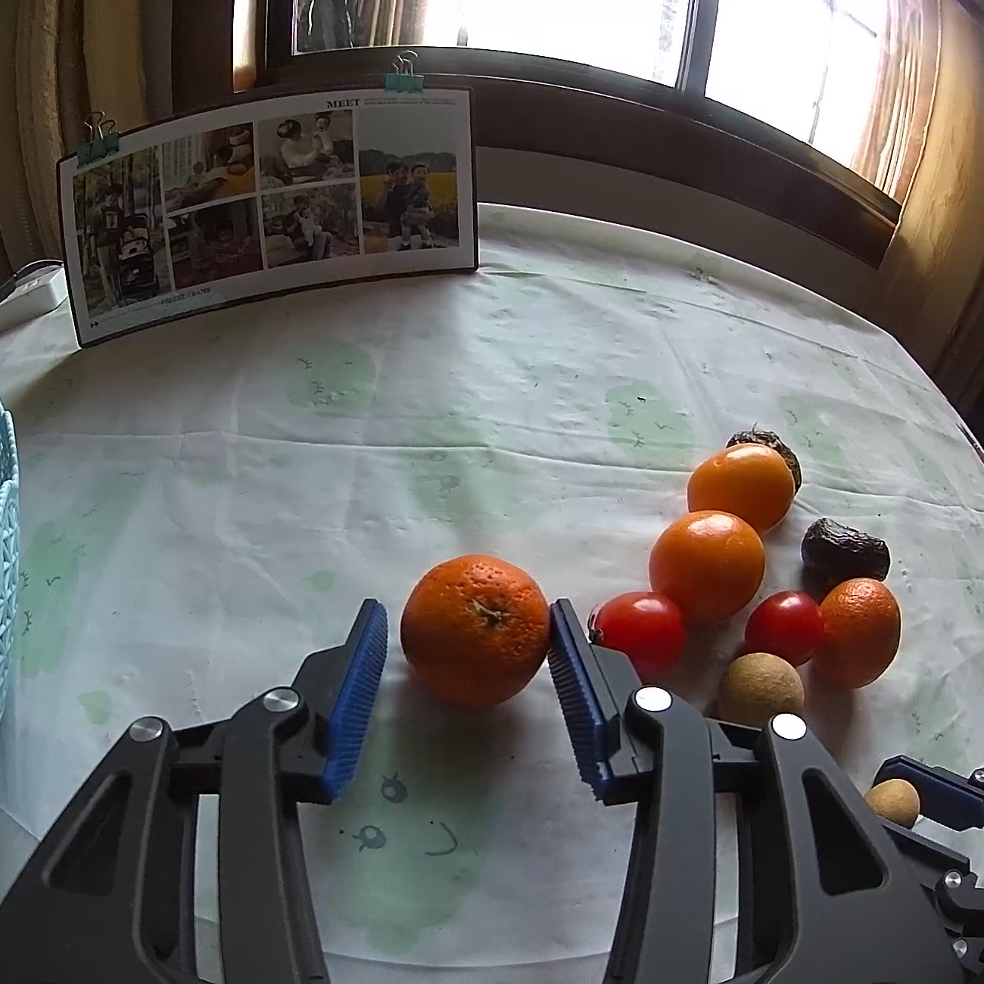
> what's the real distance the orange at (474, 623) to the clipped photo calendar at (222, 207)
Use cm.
29.2
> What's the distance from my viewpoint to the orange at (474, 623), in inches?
4.1
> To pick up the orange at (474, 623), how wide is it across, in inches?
1.4
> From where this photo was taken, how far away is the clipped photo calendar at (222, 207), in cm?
22.6
